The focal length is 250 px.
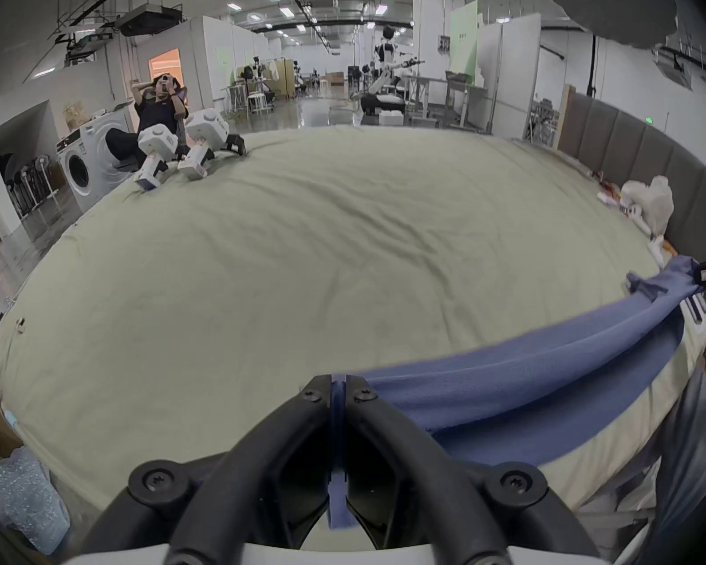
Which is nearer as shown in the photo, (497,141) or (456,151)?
(456,151)

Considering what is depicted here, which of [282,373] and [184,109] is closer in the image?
[282,373]

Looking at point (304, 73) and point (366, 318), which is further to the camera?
point (304, 73)

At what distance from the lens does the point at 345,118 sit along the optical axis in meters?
3.369

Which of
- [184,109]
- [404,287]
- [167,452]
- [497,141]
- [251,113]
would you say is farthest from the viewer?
[251,113]

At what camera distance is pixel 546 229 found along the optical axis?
37.0cm

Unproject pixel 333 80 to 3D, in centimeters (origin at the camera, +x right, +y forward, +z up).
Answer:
(-42.8, 492.5, 501.5)

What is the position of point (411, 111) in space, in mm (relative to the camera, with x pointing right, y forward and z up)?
(1019, 3483, 2829)

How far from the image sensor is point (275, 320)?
23.8 centimetres

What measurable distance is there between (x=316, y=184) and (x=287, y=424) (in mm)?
450

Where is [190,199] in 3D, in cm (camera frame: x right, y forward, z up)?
(-34.5, 44.0, 17.4)

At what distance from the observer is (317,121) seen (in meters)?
3.276

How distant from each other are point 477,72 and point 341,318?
410.3 cm

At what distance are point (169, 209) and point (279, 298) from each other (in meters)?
0.380

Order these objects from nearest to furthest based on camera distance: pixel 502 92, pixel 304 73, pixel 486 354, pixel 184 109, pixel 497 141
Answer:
pixel 486 354
pixel 497 141
pixel 184 109
pixel 502 92
pixel 304 73

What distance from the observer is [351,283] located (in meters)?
0.274

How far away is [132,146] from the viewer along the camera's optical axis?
972mm

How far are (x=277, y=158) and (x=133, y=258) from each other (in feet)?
1.422

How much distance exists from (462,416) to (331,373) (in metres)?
0.109

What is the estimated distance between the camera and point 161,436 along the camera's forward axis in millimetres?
146

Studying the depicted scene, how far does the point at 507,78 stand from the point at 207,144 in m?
3.458

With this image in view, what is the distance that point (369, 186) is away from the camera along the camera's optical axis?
0.452 metres

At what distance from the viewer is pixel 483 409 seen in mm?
146
